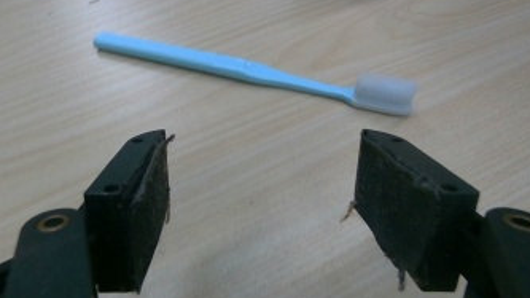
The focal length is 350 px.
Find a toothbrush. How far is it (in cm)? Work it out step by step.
Position in the image: (249, 70)
Opposite edges: (97, 48), (413, 99)
Size in the image = √((413 - 97)² + (99 - 48)²) = 320 px
Physical size ≈ 18.4 cm
Depth = focal length × physical size / size in the image = 350 × 18.4 / 320 = 20.1 cm
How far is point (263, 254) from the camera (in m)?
0.129
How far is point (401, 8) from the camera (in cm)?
24.4
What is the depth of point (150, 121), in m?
0.176
